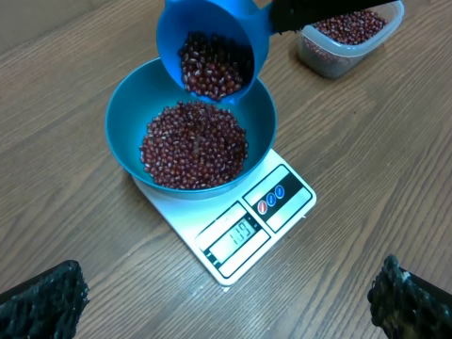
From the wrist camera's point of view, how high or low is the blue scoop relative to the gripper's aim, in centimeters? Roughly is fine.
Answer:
Aligning the fingers with the blue scoop, as seen in the wrist camera, takes a vertical move of 7 cm up.
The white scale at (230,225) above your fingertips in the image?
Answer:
Yes.
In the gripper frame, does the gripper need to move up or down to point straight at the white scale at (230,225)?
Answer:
To aim directly at the white scale at (230,225), the end effector must shift, in its own frame, down.
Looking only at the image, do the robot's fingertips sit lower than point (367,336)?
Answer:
No.
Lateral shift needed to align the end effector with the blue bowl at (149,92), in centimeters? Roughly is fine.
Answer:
The horizontal offset in the image from the tool tip to the blue bowl at (149,92) is 10 cm to the left.
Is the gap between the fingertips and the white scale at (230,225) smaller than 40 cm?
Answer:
Yes.
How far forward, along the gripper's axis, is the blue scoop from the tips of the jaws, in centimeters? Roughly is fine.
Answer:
To be level with the blue scoop, the gripper must still advance 17 cm.
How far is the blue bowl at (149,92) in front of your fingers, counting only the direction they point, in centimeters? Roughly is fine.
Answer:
For the fingertips to be even with the blue bowl at (149,92), the arm must advance 28 cm.
